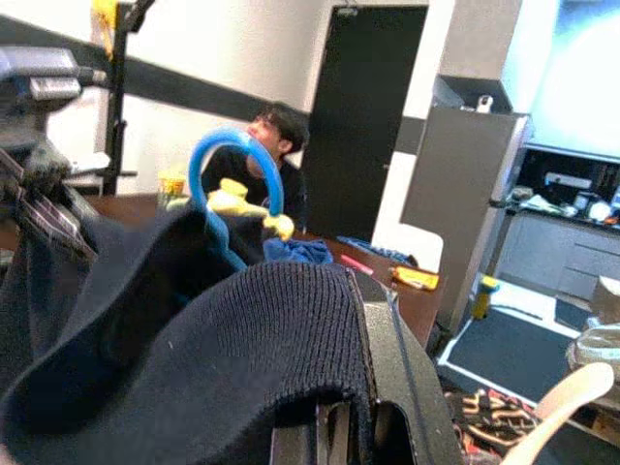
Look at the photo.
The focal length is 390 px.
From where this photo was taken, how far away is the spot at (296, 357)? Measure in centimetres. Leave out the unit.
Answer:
7.1
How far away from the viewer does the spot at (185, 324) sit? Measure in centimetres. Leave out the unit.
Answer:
11.0
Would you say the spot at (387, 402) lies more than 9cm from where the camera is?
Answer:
No
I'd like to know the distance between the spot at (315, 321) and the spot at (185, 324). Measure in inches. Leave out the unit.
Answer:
2.0
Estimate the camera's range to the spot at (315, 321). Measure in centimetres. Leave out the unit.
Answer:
7.4
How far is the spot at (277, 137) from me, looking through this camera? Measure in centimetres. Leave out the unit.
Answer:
119.8
